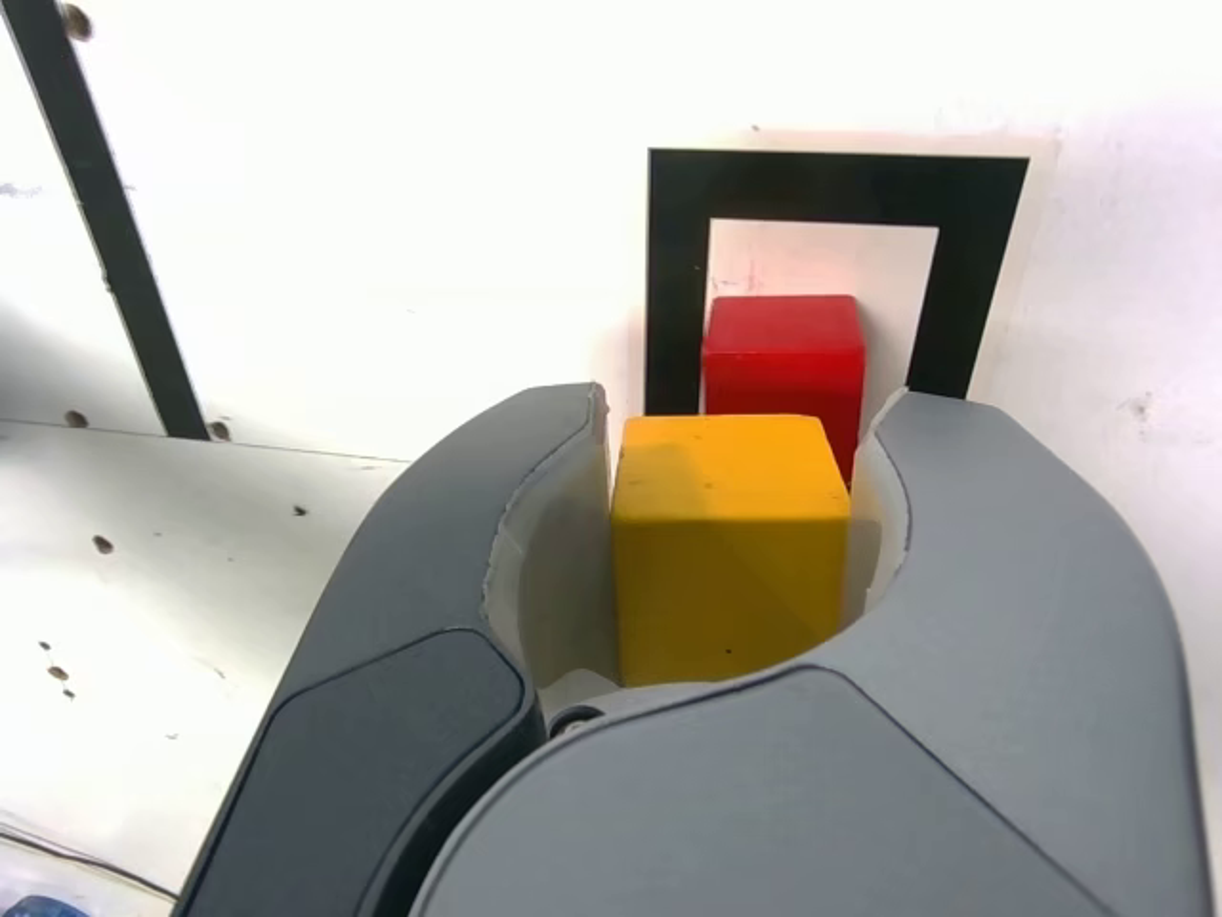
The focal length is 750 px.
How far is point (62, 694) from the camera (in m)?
0.403
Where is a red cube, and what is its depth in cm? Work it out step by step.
Location: (783, 354)
Edges: (705, 389), (862, 389)
Apparent size = 862 − 705 = 157 px
Physical size ≈ 3.9 cm
Depth = focal length × physical size ÷ apparent size = 750 × 3.9 ÷ 157 = 18.6 cm
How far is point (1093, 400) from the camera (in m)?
0.216
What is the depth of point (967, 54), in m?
0.178
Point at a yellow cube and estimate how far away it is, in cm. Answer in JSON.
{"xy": [753, 558], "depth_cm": 12.1}
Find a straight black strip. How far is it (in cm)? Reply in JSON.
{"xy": [41, 33], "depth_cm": 21.8}
